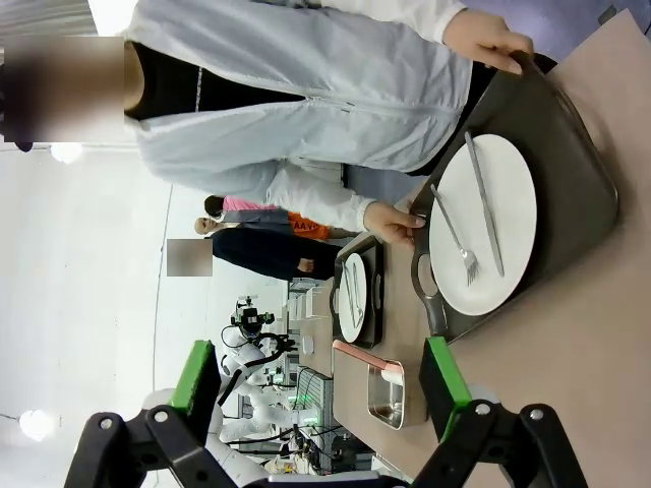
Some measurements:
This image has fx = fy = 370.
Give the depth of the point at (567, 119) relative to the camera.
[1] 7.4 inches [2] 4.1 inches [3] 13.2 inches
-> [3] 13.2 inches
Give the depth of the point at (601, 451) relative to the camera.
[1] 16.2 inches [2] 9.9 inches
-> [2] 9.9 inches
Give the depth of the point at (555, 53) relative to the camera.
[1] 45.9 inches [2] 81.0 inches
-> [1] 45.9 inches
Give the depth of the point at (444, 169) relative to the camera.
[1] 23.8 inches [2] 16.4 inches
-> [1] 23.8 inches
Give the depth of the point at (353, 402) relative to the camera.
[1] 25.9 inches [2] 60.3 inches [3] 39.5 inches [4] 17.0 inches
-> [3] 39.5 inches
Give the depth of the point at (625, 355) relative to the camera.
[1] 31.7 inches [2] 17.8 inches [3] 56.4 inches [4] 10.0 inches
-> [4] 10.0 inches
